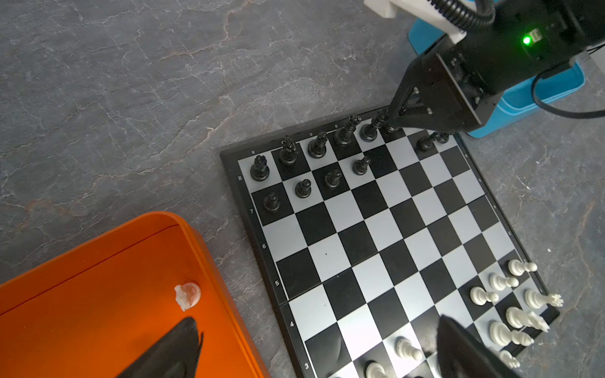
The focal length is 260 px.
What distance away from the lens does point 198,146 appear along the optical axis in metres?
0.265

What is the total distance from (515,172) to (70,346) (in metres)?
0.496

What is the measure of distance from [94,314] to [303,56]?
1.029 feet

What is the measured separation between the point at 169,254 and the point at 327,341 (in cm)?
15.2

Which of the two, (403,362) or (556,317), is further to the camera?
(556,317)

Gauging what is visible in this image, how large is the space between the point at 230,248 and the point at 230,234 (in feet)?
0.040

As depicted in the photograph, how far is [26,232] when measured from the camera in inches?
8.70

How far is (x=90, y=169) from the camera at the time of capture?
0.242 m

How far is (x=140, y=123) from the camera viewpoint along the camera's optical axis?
0.856 ft

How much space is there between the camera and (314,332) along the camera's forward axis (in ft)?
0.720

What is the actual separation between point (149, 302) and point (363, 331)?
0.180m

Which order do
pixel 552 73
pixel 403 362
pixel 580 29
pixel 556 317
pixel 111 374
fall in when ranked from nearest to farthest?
pixel 580 29 < pixel 552 73 < pixel 111 374 < pixel 403 362 < pixel 556 317

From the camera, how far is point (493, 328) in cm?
24.1

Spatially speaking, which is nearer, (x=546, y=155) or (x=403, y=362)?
(x=403, y=362)

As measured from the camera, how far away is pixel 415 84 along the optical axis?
211 mm

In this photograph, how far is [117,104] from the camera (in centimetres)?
26.2

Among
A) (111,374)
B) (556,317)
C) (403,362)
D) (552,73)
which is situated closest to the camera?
(552,73)

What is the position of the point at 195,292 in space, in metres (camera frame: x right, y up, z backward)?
(-0.086, -0.079, -0.218)

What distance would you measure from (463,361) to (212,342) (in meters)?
0.198

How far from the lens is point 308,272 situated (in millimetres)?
232

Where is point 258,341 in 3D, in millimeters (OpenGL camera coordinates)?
(-36, -122, -226)

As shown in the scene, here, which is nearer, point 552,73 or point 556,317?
point 552,73

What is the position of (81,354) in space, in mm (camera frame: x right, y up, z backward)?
(-161, -113, -202)
